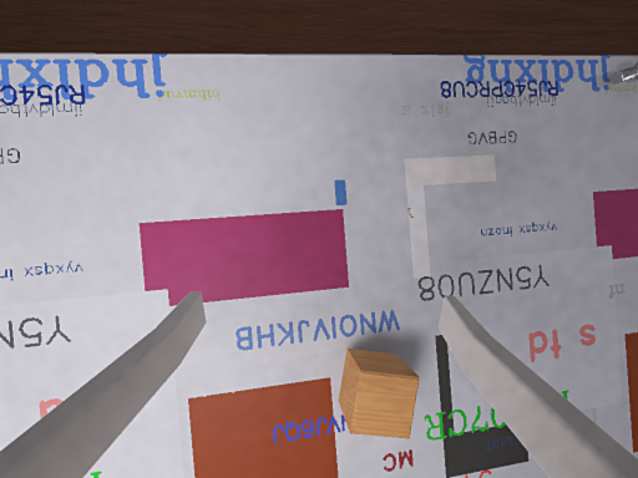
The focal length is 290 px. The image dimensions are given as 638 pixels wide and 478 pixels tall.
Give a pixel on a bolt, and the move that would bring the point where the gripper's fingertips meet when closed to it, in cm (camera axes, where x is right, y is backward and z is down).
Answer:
(624, 75), offset (20.9, -8.9, -14.0)

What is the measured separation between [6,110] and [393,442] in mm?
301

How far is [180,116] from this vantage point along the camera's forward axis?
16.9 centimetres

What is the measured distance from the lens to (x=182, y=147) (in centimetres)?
16.9

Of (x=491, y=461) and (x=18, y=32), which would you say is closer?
(x=491, y=461)

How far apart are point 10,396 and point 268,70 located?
237 mm

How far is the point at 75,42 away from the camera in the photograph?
100.7 cm

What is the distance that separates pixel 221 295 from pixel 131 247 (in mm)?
58

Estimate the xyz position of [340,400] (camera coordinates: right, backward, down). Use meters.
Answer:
(0.013, -0.175, 0.099)

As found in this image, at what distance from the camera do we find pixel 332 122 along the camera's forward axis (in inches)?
7.13

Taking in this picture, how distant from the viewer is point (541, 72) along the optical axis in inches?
7.91

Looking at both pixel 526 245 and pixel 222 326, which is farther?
pixel 526 245

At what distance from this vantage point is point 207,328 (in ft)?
0.561

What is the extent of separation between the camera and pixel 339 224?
18.2cm

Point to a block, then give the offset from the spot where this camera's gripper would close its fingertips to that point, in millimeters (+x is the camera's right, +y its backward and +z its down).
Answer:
(378, 393), offset (30, -43, 55)

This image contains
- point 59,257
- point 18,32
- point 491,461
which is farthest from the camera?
point 18,32

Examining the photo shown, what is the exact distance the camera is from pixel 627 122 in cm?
21.0

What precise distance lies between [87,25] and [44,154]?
1293mm

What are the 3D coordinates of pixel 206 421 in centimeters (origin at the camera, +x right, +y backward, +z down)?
(-6.7, -17.1, 10.9)
